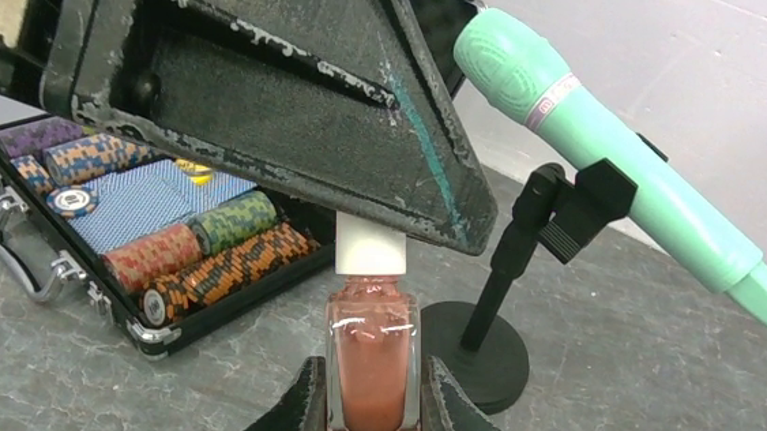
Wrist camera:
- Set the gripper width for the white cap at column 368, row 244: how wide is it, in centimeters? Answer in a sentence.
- The white cap at column 368, row 244 measures 1.6 centimeters across.
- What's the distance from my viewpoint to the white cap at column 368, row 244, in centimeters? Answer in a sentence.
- In this image, the depth of the white cap at column 368, row 244 is roughly 12.7 centimeters.
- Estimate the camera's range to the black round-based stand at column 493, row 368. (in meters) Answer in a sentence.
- The black round-based stand at column 493, row 368 sits 0.474 meters from the camera.
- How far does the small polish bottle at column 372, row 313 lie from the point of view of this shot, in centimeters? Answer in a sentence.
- The small polish bottle at column 372, row 313 sits 12.2 centimeters from the camera.
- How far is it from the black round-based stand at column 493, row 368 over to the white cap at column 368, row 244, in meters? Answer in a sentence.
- From the black round-based stand at column 493, row 368 to the white cap at column 368, row 244 it is 0.364 meters.
